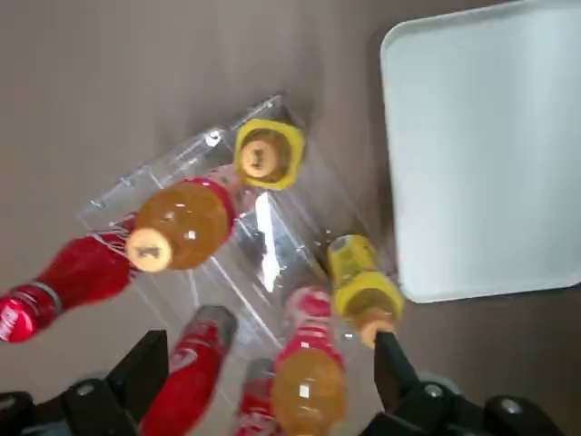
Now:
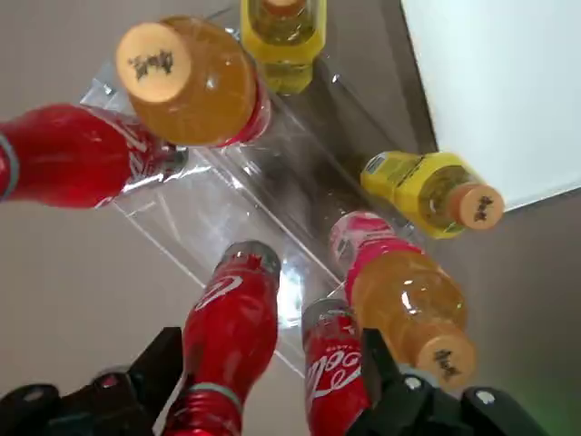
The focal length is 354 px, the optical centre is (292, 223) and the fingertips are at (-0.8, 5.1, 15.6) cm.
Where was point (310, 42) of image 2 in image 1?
[282, 180]
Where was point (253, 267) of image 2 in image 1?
[209, 340]
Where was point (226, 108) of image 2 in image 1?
[202, 247]
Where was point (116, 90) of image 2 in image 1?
[135, 183]
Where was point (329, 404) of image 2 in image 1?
out of view
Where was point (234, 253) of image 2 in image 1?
[199, 321]
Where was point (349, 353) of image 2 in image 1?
[264, 416]
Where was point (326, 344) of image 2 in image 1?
[251, 403]
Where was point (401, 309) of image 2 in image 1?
[298, 402]
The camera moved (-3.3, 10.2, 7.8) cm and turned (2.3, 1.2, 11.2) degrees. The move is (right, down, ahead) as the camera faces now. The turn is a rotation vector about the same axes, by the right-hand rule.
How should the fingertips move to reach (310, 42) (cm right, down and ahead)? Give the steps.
In image 1: (282, 180)
Lens distortion: small
With the camera's turn undone = (282, 180) rotated by (-2.3, -1.2, -11.2) degrees = (268, 198)
Parallax in y = 198 − 42 = 156 px
Pixels from centre = 198 − 223 = -25 px
Depth = (focal length × move down − pixels from centre × move ahead) / parallax = (354 × 10.2 − (-25) × 7.8) / 156 = (3610.8 − (-195)) / 156 = 3805.8 / 156 = 24.4 cm
Right of the camera = (x − centre x) × depth / focal length = (310 − 292) × 24.4 / 354 = 1.2 cm
Down from the camera = (y − centre y) × depth / focal length = (42 − 223) × 24.4 / 354 = -12.5 cm
Offset = (right, down, depth) − fingertips = (1.2, -12.5, 24.4) − (-0.8, 5.1, 15.6) = (2.0, -17.6, 8.8) cm
Between the fingers? no
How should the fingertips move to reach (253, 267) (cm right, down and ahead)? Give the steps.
In image 1: (209, 340)
Lens distortion: small
With the camera's turn undone = (209, 340) rotated by (-2.3, -1.2, -11.2) degrees = (226, 371)
Parallax in y = 371 − 267 = 104 px
Pixels from centre = 371 − 223 = 148 px
Depth = (focal length × move down − pixels from centre × move ahead) / parallax = (354 × 10.2 − 148 × 7.8) / 104 = (3610.8 − 1154.4) / 104 = 2456.4 / 104 = 23.6 cm
Right of the camera = (x − centre x) × depth / focal length = (253 − 292) × 23.6 / 354 = -2.6 cm
Down from the camera = (y − centre y) × depth / focal length = (267 − 223) × 23.6 / 354 = 2.9 cm
Offset = (right, down, depth) − fingertips = (-2.6, 2.9, 23.6) − (-0.8, 5.1, 15.6) = (-1.8, -2.2, 8.0) cm
Between the fingers? no
